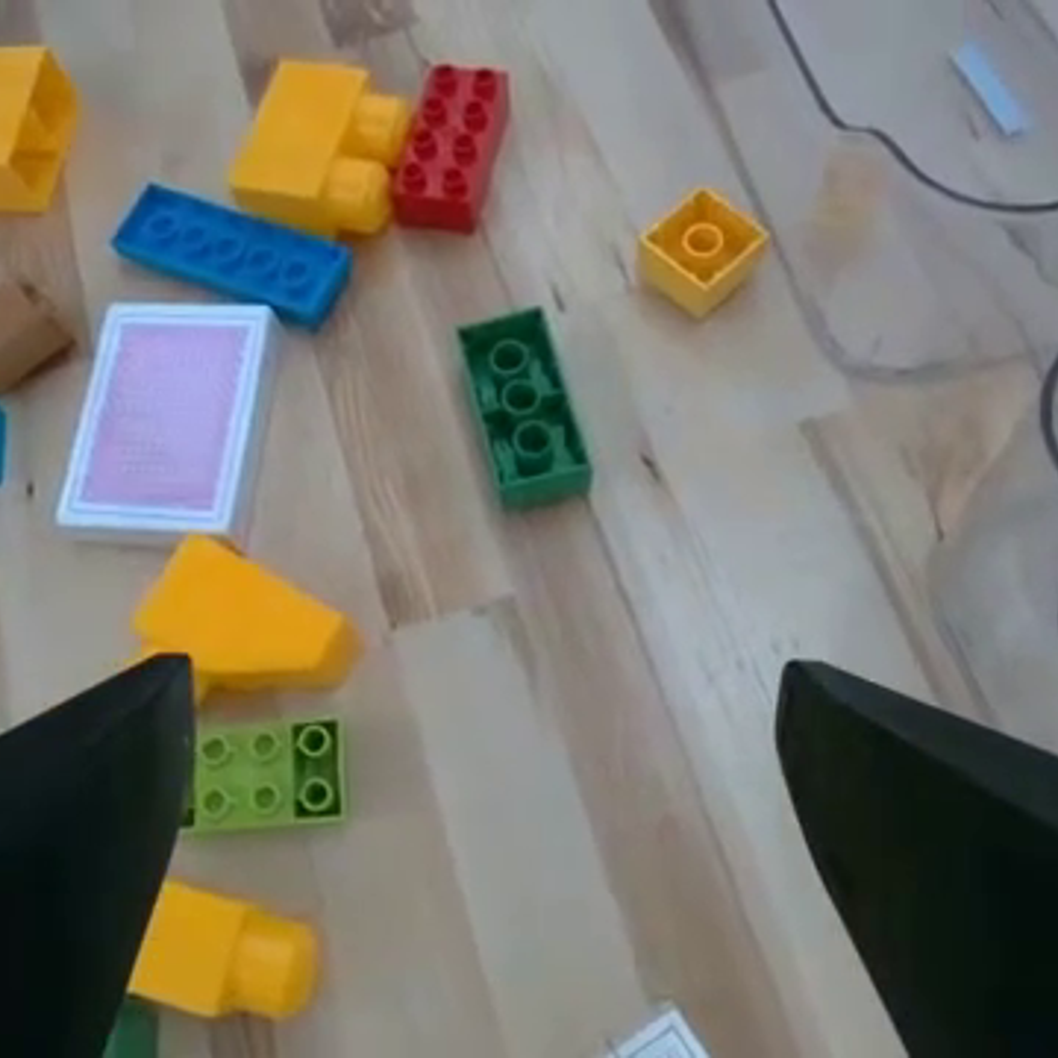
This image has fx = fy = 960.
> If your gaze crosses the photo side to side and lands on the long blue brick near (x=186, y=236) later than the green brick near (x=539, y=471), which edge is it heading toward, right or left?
left
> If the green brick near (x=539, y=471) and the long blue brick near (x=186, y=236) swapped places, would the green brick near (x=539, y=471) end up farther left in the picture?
yes
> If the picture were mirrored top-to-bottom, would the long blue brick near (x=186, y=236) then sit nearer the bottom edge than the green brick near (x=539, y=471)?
yes
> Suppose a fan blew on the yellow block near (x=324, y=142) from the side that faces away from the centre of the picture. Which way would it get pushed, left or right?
right
